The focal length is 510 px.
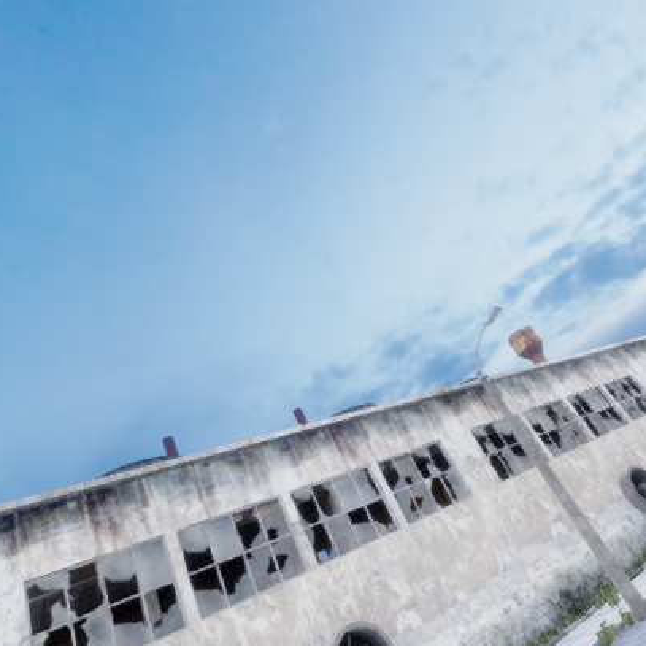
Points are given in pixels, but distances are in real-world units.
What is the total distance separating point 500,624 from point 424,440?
704 cm

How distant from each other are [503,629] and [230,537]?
1658 cm

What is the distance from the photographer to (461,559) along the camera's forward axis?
19402 mm

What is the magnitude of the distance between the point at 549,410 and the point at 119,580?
1032 inches

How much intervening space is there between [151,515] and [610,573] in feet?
47.1

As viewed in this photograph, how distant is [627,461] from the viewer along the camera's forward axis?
27.2 m

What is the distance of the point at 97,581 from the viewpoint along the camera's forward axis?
25078mm

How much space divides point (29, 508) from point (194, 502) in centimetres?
470

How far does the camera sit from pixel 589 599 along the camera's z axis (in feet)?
67.8

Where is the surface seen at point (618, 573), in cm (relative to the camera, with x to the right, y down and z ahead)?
(910, 775, 1601)

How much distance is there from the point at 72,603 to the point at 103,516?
15.1 metres

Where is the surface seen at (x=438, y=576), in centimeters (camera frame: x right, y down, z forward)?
(415, 913, 1859)

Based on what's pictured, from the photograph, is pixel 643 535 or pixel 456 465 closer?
pixel 456 465

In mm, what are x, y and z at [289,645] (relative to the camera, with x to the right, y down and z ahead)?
(-981, 9488, 15291)

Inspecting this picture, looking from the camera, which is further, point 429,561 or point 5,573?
point 429,561

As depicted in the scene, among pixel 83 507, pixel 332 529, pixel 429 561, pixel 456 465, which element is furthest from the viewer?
pixel 332 529

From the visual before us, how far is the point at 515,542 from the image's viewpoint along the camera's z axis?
68.7 ft

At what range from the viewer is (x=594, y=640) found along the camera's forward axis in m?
16.2

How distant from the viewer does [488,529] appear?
68.1ft

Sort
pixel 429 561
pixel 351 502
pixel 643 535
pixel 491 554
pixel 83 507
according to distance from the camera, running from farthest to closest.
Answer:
pixel 351 502
pixel 643 535
pixel 491 554
pixel 429 561
pixel 83 507

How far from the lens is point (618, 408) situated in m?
29.9

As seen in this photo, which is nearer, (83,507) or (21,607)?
(21,607)

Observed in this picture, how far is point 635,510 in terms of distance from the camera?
2502 cm
